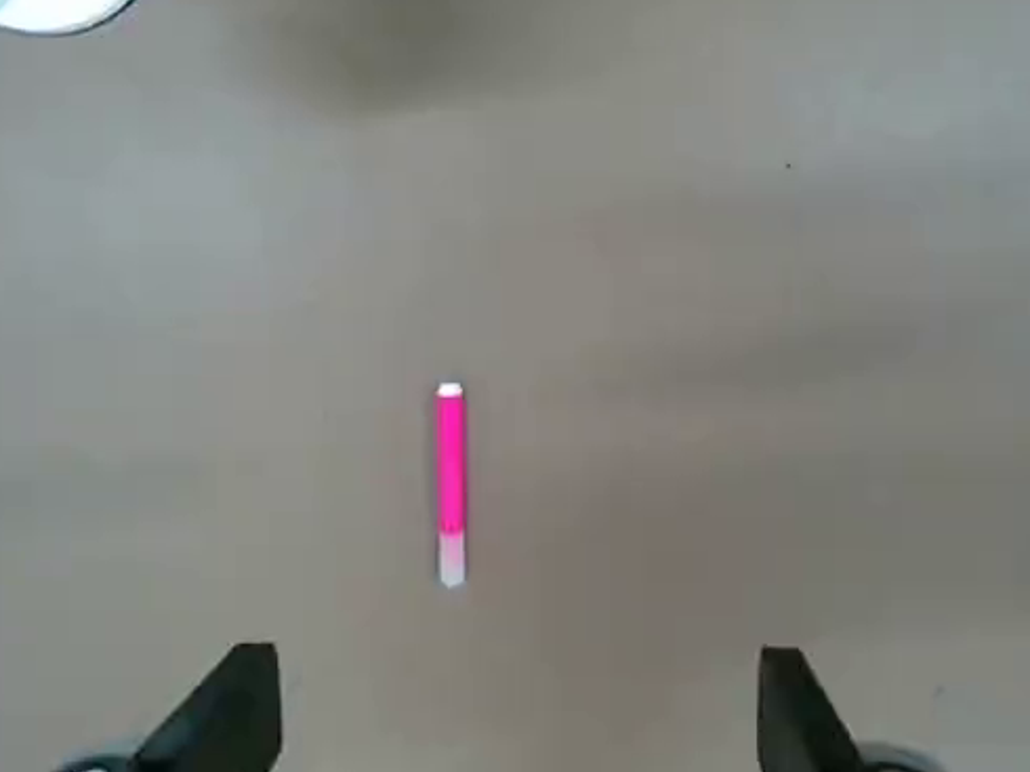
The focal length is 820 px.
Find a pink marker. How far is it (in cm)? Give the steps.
Pixel: (448, 394)
Endpoints: (450, 383), (453, 585)
Apparent size = √((453 - 450)² + (585 - 383)²) = 202 px
Physical size ≈ 13.4 cm
Distance = focal length × physical size / apparent size = 820 × 13.4 / 202 = 54.4 cm
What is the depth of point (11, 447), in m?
0.496
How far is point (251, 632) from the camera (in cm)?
53.8
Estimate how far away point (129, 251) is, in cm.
47.6
